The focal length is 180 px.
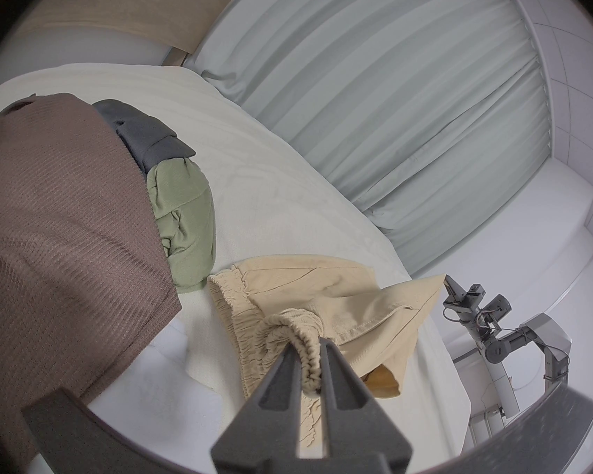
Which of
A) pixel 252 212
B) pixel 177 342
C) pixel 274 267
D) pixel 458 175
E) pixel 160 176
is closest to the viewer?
pixel 177 342

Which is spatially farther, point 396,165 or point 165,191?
point 396,165

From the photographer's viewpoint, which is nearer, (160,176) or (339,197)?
(160,176)

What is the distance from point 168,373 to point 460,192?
1986 mm

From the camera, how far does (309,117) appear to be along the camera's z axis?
3.065 ft

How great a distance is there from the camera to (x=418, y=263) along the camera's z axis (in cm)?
180.9

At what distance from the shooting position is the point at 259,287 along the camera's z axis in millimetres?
183

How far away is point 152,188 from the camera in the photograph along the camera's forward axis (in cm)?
12.3

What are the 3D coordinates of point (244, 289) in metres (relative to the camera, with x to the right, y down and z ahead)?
(-0.048, 0.048, 0.161)

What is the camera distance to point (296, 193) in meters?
0.49

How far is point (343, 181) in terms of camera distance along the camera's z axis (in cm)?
123.5

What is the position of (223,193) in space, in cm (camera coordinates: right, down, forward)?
(-10.7, -6.4, 25.3)

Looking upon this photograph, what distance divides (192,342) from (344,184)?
50.94 inches

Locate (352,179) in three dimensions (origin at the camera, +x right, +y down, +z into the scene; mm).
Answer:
(396, -413, 1227)

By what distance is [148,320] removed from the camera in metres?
0.08

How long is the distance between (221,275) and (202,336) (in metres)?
0.05

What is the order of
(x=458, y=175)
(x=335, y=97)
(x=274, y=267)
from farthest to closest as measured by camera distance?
(x=458, y=175)
(x=335, y=97)
(x=274, y=267)

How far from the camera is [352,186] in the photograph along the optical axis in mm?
1265

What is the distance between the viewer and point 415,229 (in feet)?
4.97

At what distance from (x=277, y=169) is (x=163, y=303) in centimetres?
48.0

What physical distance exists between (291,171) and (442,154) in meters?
1.22

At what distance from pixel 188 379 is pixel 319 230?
384 mm
